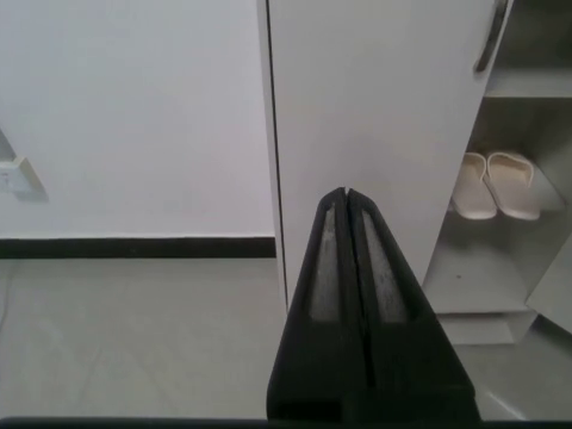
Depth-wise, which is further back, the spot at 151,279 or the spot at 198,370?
The spot at 151,279
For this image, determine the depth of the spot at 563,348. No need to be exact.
82 cm
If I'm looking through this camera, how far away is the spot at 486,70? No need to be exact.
42 cm
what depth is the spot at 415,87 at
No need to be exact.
43 cm
